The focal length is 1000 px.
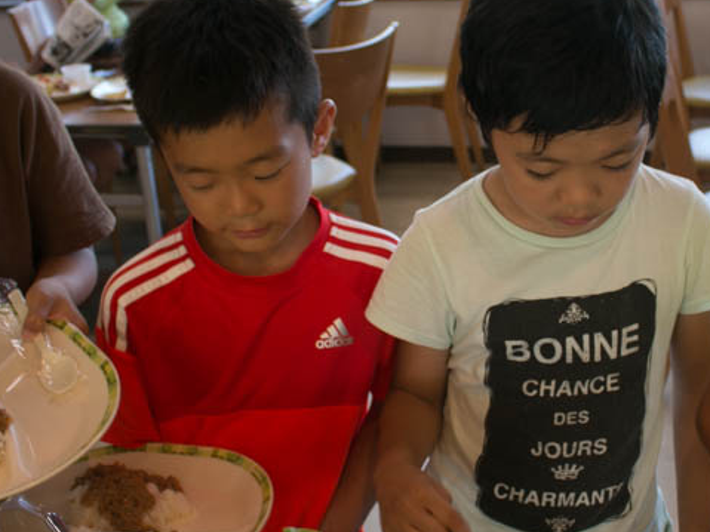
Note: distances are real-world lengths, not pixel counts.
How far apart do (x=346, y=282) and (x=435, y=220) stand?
0.18 meters

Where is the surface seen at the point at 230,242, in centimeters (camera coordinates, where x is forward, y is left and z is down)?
(118, 14, -3)

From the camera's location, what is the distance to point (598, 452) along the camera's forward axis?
1042 millimetres

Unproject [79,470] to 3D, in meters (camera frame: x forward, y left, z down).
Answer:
(1.09, 0.28, 0.21)

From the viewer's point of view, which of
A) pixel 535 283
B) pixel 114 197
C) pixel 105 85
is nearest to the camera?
pixel 535 283

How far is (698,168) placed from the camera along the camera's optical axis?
311 cm

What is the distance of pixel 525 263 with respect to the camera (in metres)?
1.02

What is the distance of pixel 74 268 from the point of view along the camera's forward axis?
1381mm

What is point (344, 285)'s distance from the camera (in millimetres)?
1187

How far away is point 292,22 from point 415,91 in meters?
3.33

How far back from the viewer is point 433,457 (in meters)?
1.17

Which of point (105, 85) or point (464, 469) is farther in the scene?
point (105, 85)

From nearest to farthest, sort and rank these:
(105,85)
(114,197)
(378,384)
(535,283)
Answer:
(535,283), (378,384), (105,85), (114,197)

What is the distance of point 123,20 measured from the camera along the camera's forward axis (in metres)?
4.52

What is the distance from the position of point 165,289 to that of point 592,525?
549mm

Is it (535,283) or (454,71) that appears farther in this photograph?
(454,71)

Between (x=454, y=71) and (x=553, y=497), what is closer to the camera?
(x=553, y=497)

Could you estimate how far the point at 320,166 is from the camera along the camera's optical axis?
3459 millimetres

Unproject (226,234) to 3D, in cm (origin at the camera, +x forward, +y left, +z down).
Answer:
(111, 14, -3)

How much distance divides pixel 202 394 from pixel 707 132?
261 centimetres

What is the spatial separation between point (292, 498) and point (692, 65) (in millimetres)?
3888

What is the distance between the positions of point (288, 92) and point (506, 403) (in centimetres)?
42

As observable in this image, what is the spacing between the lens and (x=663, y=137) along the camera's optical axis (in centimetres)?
263
